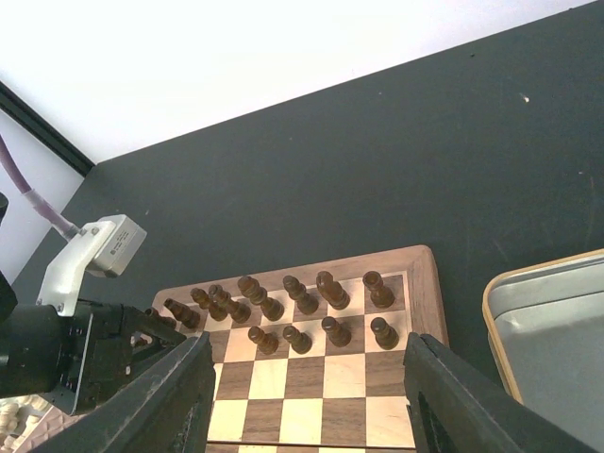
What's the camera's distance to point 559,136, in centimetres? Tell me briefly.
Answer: Measured from the camera, point 559,136 is 32.6 cm away.
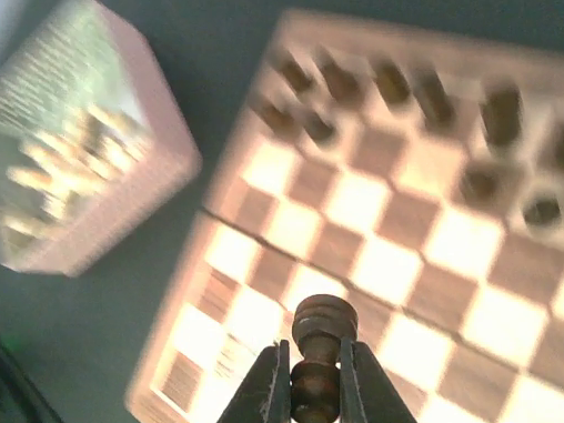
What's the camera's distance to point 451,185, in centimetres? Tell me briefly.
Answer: Measured from the camera, point 451,185 is 21.8 cm away.
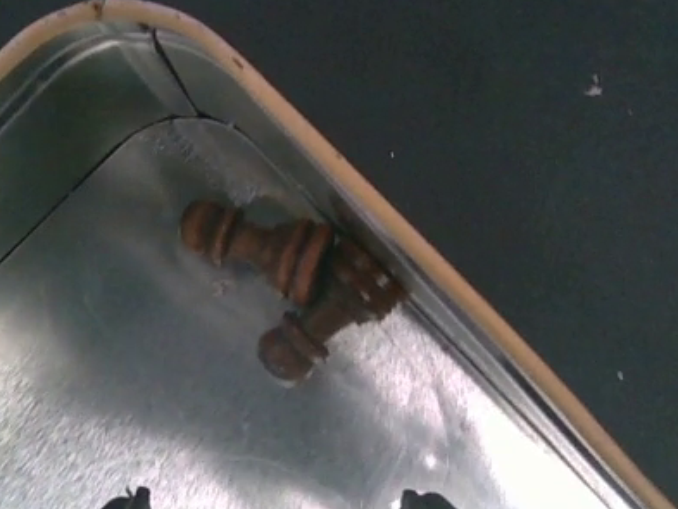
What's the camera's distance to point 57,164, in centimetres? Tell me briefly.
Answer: Measured from the camera, point 57,164 is 13.0 cm away.
